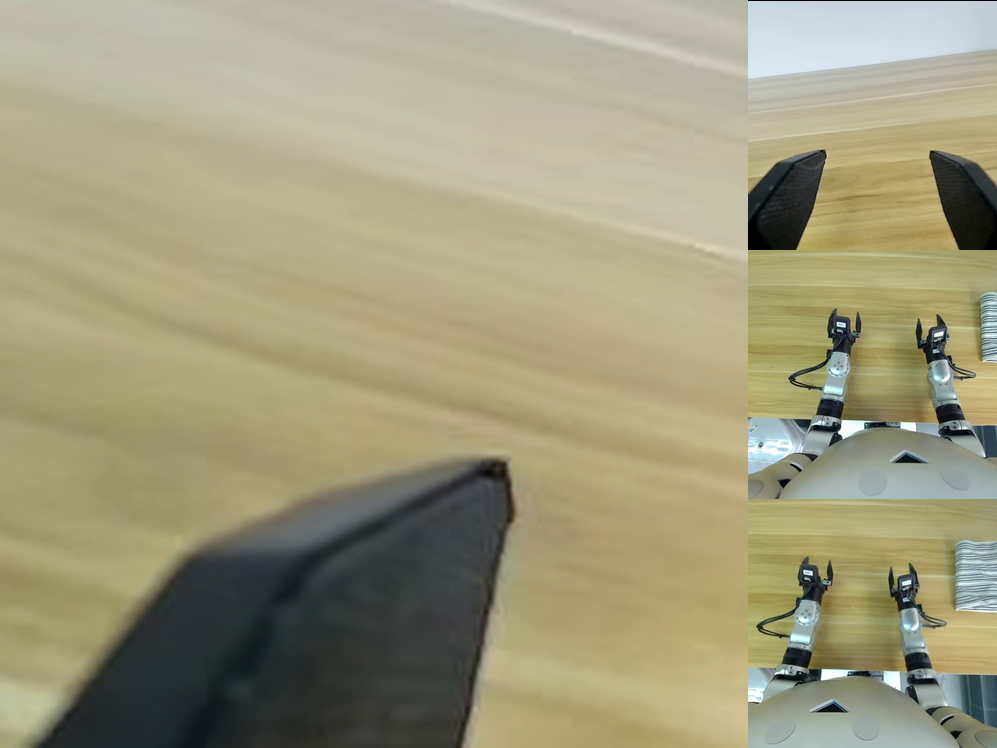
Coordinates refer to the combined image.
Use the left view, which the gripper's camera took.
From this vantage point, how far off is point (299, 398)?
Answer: In this image, the depth of point (299, 398) is roughly 216 mm.
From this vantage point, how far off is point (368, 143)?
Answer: In this image, the depth of point (368, 143) is roughly 294 mm.
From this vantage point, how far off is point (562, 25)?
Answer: In this image, the depth of point (562, 25) is roughly 369 mm.
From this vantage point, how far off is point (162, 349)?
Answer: In this image, the depth of point (162, 349) is roughly 226 mm.
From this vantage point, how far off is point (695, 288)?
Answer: In this image, the depth of point (695, 288) is roughly 248 mm.
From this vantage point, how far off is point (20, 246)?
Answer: In this image, the depth of point (20, 246) is roughly 250 mm.
